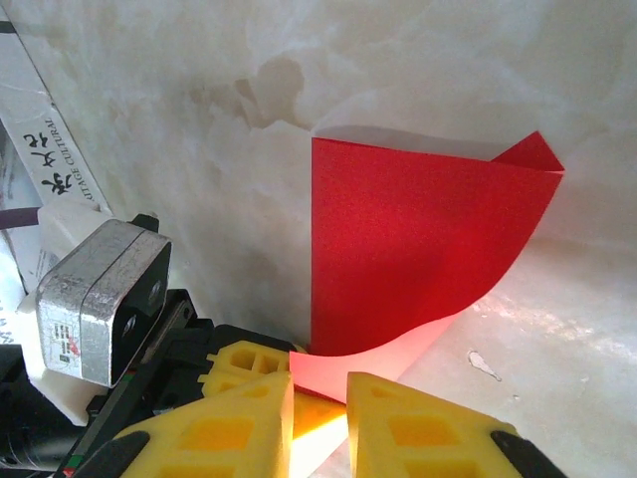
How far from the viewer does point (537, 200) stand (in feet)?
0.35

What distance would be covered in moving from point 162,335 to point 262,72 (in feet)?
0.41

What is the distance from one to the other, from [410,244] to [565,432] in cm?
7.6

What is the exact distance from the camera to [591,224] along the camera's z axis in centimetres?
10.0

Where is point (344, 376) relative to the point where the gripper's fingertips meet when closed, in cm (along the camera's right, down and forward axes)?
(1.0, 1.9, 6.7)

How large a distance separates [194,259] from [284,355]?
9.5 centimetres

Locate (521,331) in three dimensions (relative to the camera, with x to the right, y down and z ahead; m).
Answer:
(0.063, 0.027, 0.121)

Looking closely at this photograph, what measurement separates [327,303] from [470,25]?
0.11 metres

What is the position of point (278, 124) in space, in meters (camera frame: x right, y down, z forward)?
(-0.017, -0.049, 0.162)

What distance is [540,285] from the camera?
0.371 ft

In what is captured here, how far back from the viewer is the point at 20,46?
319 millimetres

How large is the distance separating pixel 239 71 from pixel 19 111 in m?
0.23

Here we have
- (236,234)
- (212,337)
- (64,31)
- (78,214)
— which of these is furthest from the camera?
(64,31)

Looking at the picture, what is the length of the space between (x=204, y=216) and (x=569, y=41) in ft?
0.59

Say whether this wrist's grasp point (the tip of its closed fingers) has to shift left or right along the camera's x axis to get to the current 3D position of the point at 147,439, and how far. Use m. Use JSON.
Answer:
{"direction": "left", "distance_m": 0.028}

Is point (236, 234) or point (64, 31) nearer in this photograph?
point (236, 234)

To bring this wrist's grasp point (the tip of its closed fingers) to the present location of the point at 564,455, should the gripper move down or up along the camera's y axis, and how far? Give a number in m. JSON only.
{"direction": "down", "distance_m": 0.032}

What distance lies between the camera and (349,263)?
6.10 inches

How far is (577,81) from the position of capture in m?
0.09

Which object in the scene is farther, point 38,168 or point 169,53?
point 38,168

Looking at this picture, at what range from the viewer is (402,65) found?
0.395 feet

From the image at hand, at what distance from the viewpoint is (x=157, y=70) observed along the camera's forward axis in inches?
8.14

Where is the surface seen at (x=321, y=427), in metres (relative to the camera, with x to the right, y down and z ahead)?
(0.001, 0.072, 0.153)

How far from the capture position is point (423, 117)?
0.397 feet

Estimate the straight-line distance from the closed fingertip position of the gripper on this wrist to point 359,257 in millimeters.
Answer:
67

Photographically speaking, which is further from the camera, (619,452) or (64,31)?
(64,31)

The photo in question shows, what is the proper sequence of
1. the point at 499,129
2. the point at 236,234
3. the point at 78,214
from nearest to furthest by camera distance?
the point at 499,129 < the point at 78,214 < the point at 236,234
